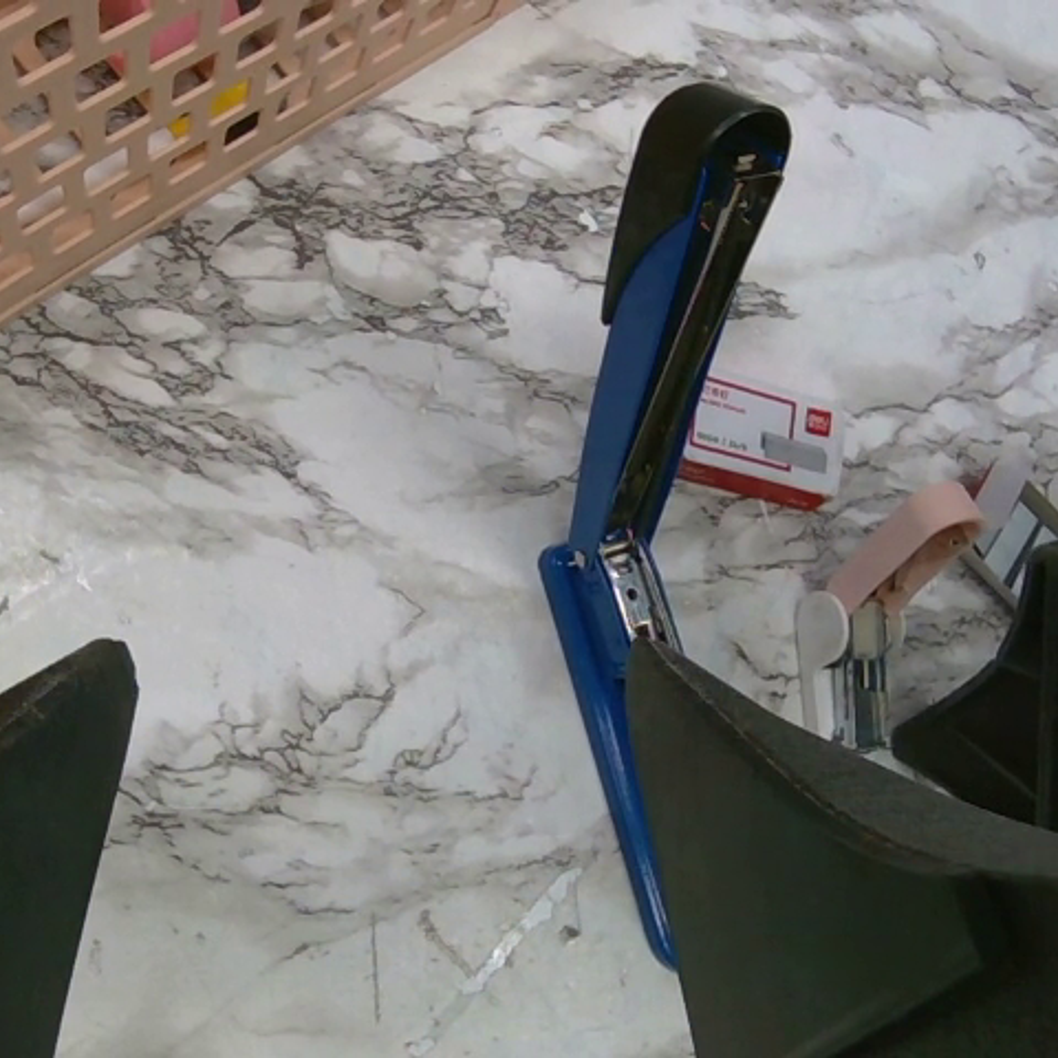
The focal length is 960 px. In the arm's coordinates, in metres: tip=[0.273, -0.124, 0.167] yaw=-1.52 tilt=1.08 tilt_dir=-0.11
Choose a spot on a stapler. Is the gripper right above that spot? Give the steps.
Stapler: pixel (715, 137)
Where the gripper would land: (250, 689)
Gap right in the picture ≈ 0.077 m
Gap up in the picture ≈ 0.112 m
Picture right, in the arm's axes = (cos(yaw), sin(yaw)) = (cos(-1.52), sin(-1.52)) = (0.051, -0.999)
Picture up, in the arm's axes = (-sin(yaw), cos(yaw)) = (0.999, 0.051)
Move = gap right · picture right + gap up · picture up = 0.077 · (0.051, -0.999) + 0.112 · (0.999, 0.051) = (0.116, -0.071) m
New position = tip + move = (0.273, -0.124) + (0.116, -0.071) = (0.389, -0.195) m
Distance to move = √(0.116² + (-0.071)²) = 0.136 m
Lined up (within 0.02 m)? 0.136 ≥ 0.02, so no
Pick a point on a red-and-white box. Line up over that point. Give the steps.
Red-and-white box: pixel (761, 452)
Where the gripper would land: (250, 689)
Gap right in the picture ≈ 0.175 m
Gap up in the picture ≈ 0.083 m
Picture right, in the arm's axes = (cos(yaw), sin(yaw)) = (cos(-1.52), sin(-1.52)) = (0.051, -0.999)
Picture up, in the arm's axes = (-sin(yaw), cos(yaw)) = (0.999, 0.051)
Move = gap right · picture right + gap up · picture up = 0.175 · (0.051, -0.999) + 0.083 · (0.999, 0.051) = (0.092, -0.171) m
New position = tip + move = (0.273, -0.124) + (0.092, -0.171) = (0.365, -0.295) m
Distance to move = √(0.092² + (-0.171)²) = 0.194 m
Lined up before moving (within 0.02 m)? 0.194 ≥ 0.02, so no
